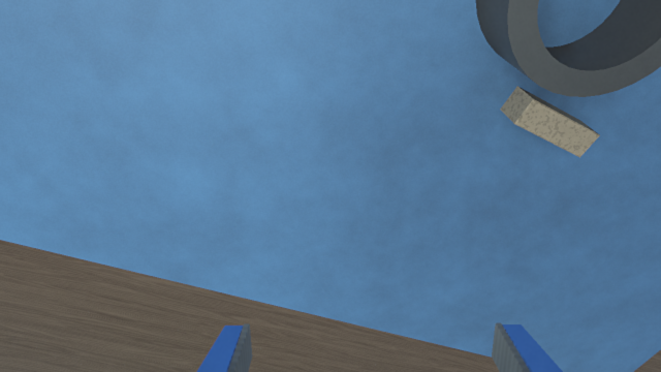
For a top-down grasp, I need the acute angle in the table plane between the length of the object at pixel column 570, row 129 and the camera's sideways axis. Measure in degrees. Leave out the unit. 27
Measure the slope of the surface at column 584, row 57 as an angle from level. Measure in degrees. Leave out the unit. 90
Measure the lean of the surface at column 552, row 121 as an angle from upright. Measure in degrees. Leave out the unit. 90
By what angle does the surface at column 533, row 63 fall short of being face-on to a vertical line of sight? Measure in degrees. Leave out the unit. 0
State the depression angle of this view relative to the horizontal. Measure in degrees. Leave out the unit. 57
